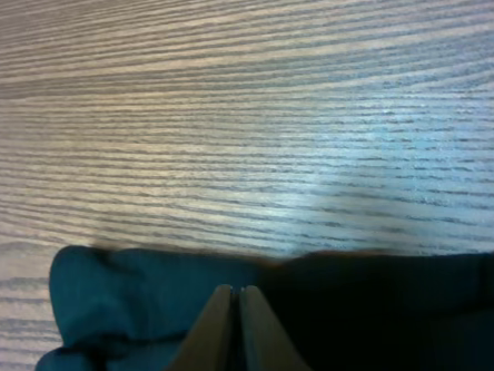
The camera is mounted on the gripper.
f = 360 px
[INFO] lateral correction for the dark fabric @ 467,313: right
[INFO] the dark fabric @ 467,313 axial distance ahead of gripper: 18 millimeters
[INFO] the dark fabric @ 467,313 vertical offset from gripper line, gripper frame: 22 millimeters down
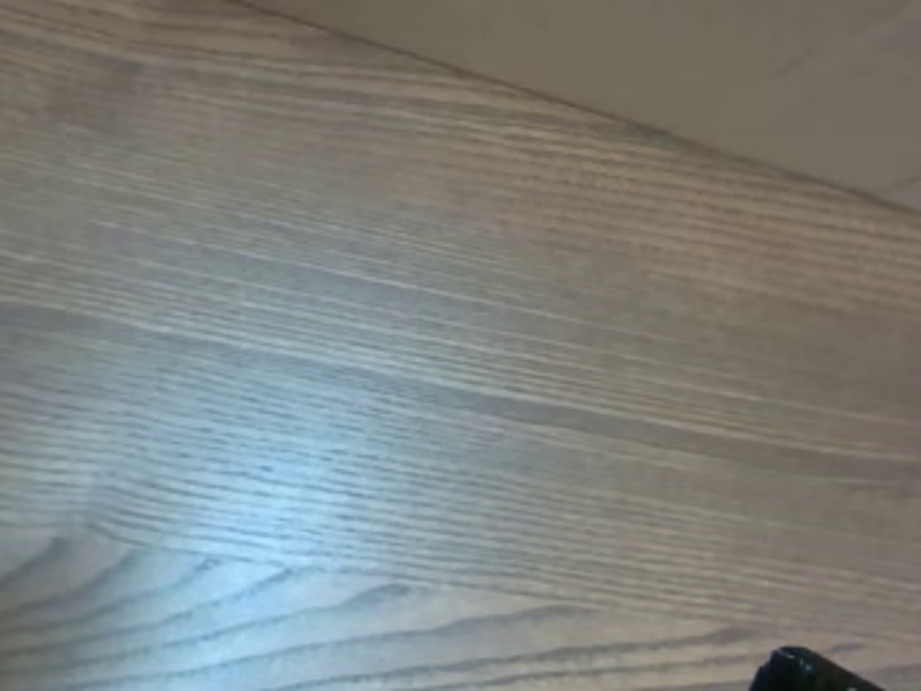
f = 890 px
[INFO] lateral correction for the plain brown board @ 916,34: right
[INFO] the plain brown board @ 916,34 axial distance ahead of gripper: 327 millimeters
[INFO] the plain brown board @ 916,34 vertical offset from gripper line, gripper frame: 33 millimeters up
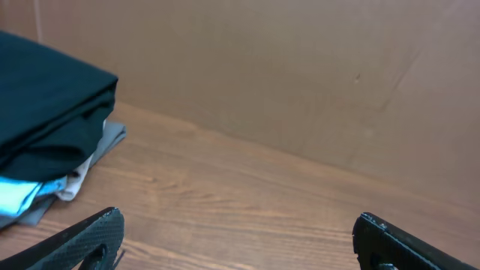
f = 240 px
[INFO] lateral correction for the dark fabric @ 57,91: left
[INFO] the dark fabric @ 57,91 axial distance ahead of gripper: 226 millimeters
